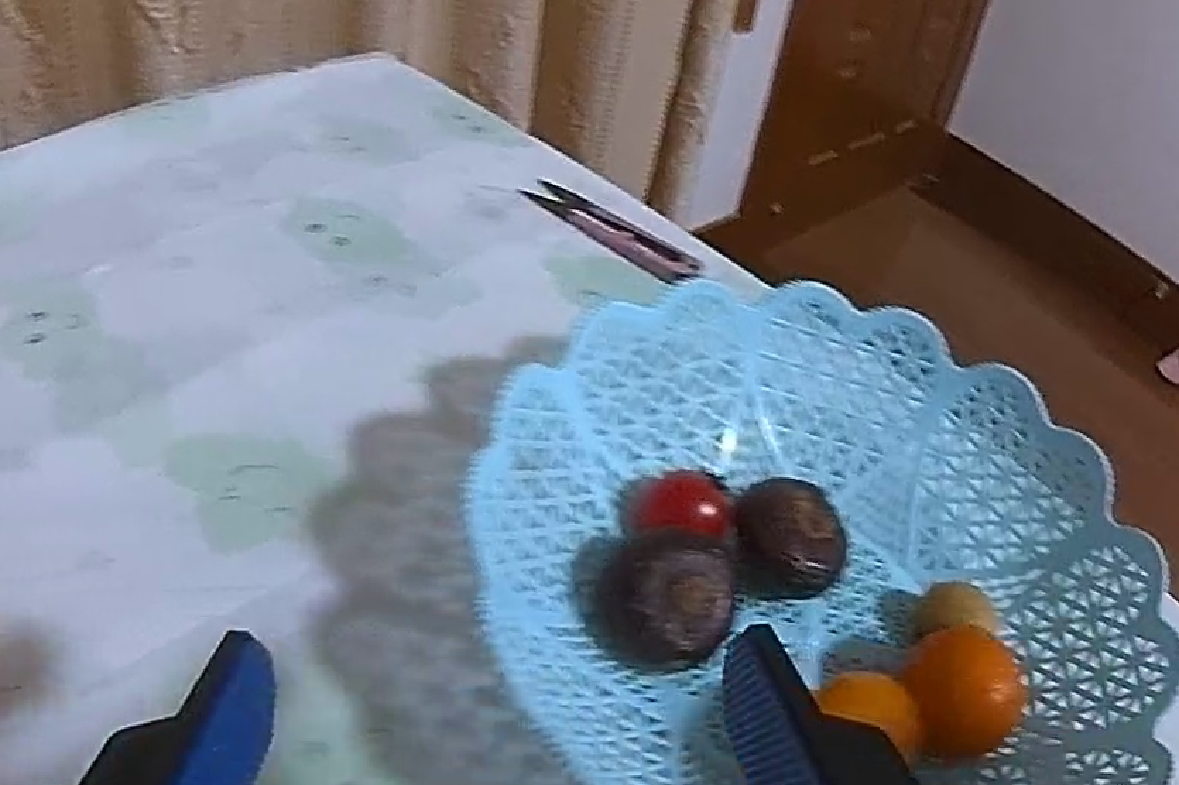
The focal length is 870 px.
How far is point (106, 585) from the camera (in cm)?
23.9
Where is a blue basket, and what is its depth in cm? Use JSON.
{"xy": [942, 465], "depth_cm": 27.5}
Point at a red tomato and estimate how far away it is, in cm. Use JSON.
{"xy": [675, 503], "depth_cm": 24.9}
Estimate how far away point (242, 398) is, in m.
0.300
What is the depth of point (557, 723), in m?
0.172
